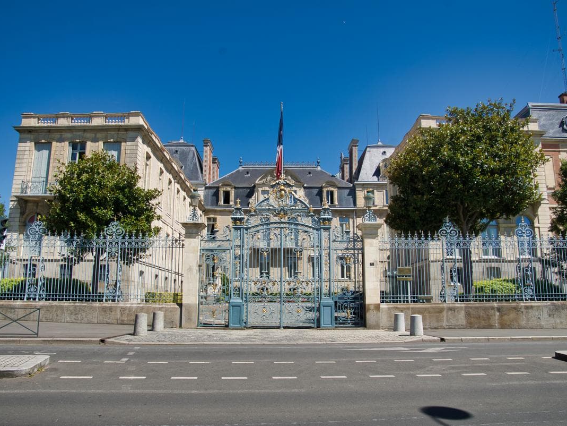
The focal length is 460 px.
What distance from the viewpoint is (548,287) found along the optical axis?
16.4m

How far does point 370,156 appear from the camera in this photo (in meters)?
52.3

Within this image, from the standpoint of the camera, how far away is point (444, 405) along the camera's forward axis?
5806mm

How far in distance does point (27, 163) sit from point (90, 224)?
440 inches

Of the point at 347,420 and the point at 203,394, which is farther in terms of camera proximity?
the point at 203,394

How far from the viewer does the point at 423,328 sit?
1547cm

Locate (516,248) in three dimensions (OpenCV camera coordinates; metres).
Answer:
(8.01, 1.23, 15.97)

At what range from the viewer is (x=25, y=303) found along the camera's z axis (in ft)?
51.4

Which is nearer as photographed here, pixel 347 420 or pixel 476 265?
pixel 347 420

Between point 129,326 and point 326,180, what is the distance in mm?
36421

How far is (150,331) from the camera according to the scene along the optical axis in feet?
46.5

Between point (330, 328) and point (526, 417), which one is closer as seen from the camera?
point (526, 417)

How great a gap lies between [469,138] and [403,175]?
359cm

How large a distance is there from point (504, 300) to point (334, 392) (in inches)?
470

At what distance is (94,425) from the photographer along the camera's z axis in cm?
492

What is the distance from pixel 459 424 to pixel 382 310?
10681 mm

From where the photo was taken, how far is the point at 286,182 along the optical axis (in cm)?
1742

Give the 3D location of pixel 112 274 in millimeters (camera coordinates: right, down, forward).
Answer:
(-8319, 3010, 22571)

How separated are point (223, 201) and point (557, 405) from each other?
149 ft

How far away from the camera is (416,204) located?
76.1 feet

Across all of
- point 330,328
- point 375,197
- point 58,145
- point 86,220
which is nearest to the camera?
point 330,328

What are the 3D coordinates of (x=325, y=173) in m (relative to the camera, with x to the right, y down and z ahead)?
(4.84, -4.44, 52.83)

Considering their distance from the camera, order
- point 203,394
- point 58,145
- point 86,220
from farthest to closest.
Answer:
1. point 58,145
2. point 86,220
3. point 203,394
